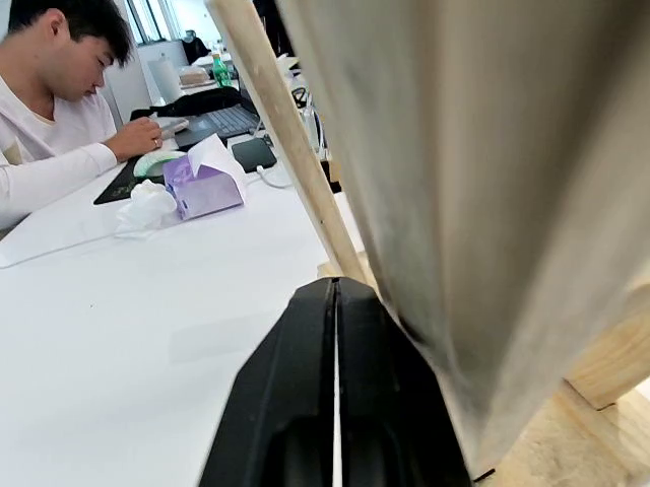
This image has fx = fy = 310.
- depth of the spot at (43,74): 72.9 cm
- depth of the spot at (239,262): 37.5 cm
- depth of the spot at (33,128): 71.3 cm
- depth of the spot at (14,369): 28.5 cm
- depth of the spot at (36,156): 70.3 cm
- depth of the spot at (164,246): 42.8 cm
